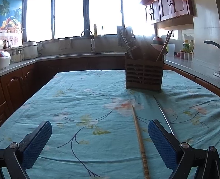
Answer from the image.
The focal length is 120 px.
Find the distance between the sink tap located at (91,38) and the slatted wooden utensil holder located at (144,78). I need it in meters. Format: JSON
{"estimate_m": 1.641}
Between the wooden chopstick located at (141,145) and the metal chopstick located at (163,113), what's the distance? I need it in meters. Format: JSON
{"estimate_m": 0.130}
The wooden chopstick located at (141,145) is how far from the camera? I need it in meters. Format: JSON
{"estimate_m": 0.193}
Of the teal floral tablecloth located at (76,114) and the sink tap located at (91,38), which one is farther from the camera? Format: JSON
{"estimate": "sink tap"}
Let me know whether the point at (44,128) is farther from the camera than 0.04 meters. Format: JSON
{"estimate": true}
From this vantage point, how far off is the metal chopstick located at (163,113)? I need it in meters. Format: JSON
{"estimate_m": 0.286}
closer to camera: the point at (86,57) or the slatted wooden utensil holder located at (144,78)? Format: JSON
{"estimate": "slatted wooden utensil holder located at (144,78)"}
